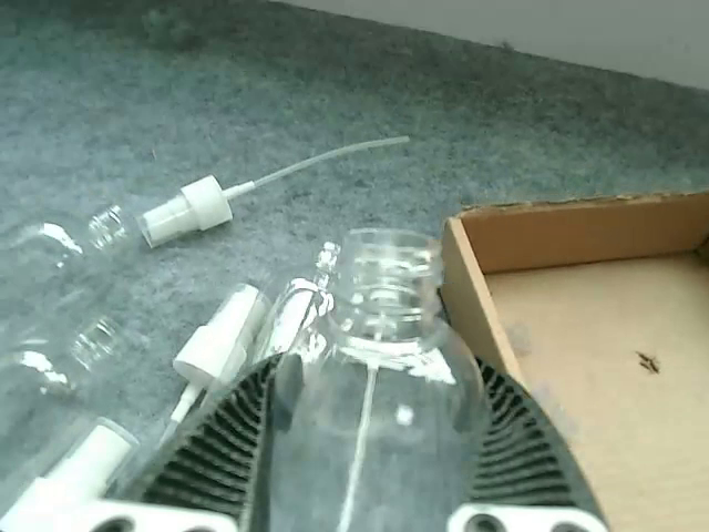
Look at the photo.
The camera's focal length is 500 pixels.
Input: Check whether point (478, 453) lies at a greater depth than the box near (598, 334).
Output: no
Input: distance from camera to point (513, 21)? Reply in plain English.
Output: The picture puts point (513, 21) at a depth of 14.8 in.
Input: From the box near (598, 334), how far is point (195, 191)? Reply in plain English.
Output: The distance separating the box near (598, 334) and point (195, 191) is roughly 7.8 in.
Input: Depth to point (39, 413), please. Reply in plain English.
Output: Looking through the camera, point (39, 413) is about 7.5 in away.
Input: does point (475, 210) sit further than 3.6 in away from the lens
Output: yes
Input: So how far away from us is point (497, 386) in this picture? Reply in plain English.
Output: The range from the camera to point (497, 386) is 4.2 in.
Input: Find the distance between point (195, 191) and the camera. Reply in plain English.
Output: Point (195, 191) lies at roughly 9.4 in from the camera.
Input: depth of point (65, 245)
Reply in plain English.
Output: The z-distance from the camera to point (65, 245) is 9.4 in.
